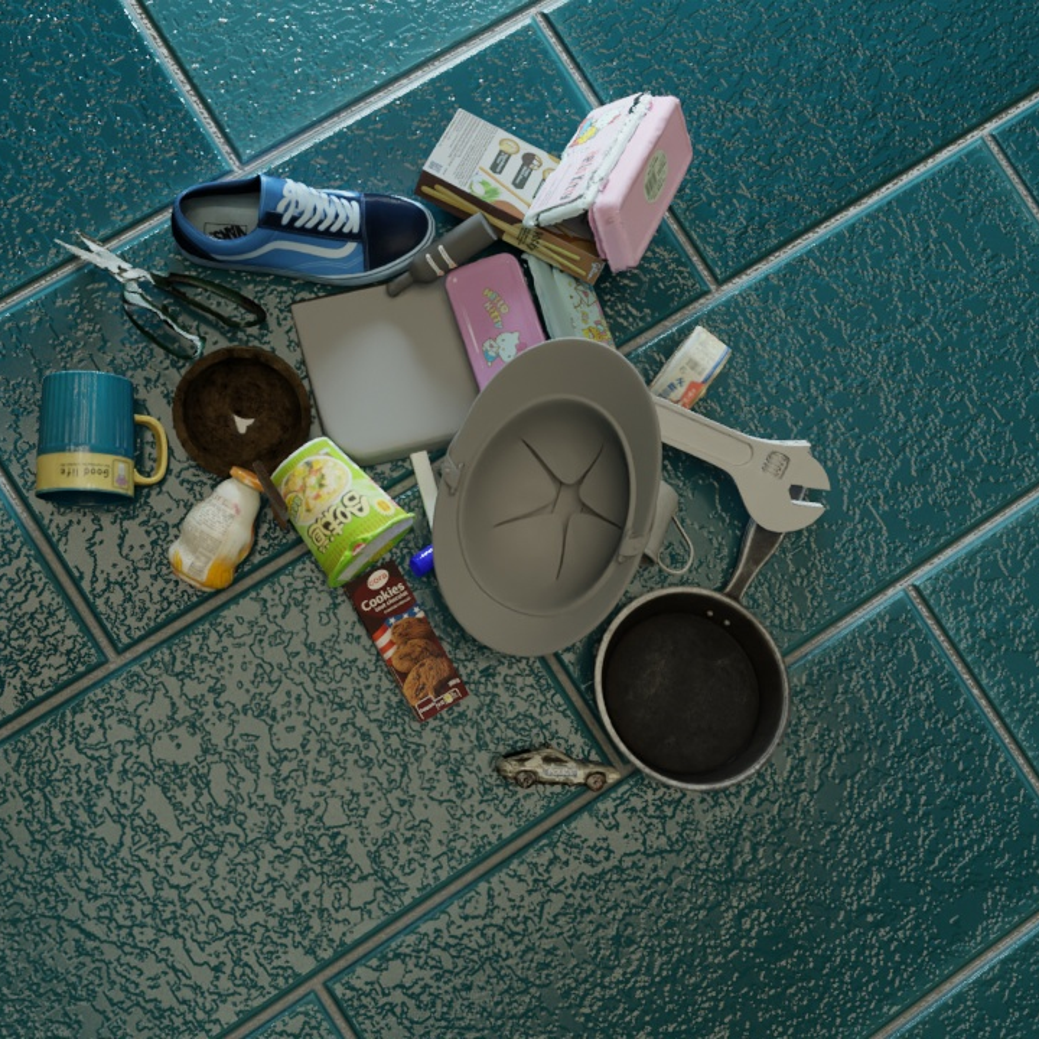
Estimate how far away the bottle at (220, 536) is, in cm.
116.6
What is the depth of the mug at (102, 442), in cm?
117.1
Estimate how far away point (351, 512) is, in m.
1.129
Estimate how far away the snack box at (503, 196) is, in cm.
123.8
